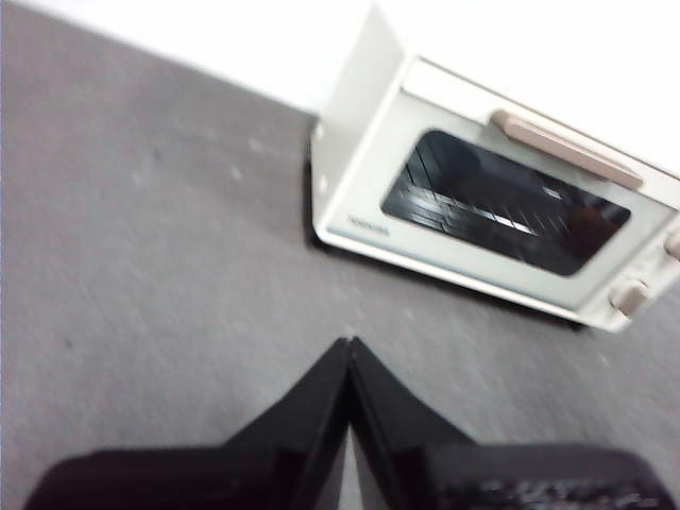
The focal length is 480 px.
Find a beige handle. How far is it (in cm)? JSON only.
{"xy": [521, 130], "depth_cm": 34.9}
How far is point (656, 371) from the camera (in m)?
0.558
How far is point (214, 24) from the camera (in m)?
0.621
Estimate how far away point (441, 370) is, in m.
0.400
